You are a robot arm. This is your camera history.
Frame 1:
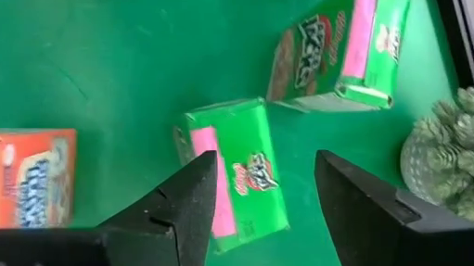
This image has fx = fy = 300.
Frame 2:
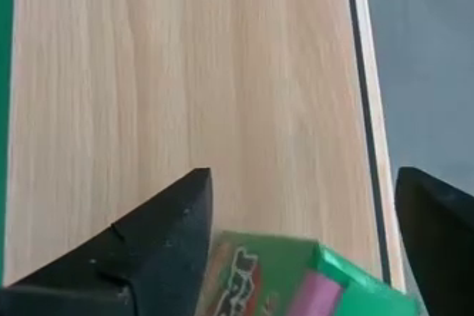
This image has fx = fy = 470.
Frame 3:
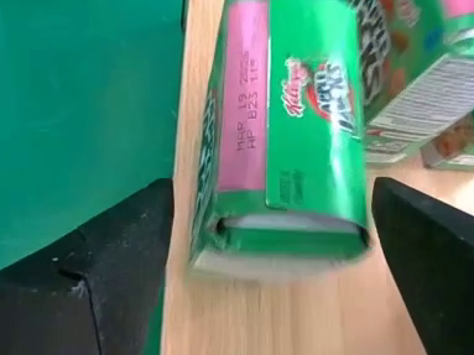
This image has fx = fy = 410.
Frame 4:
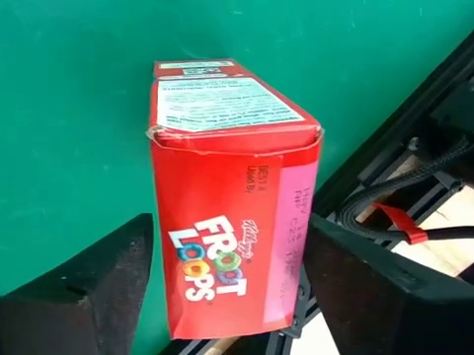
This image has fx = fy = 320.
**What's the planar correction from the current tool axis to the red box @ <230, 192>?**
Left: 4mm and up: 24mm

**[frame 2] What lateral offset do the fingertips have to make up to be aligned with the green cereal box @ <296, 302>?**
Left: 4mm

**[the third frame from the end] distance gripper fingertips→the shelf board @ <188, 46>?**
166mm

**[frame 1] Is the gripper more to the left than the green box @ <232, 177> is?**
No

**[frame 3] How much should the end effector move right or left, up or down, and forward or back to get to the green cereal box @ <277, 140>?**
Left: 3mm, up: 22mm and back: 12mm

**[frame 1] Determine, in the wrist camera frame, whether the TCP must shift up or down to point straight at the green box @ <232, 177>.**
Down

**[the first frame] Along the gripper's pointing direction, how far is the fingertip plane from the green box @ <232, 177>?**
26mm

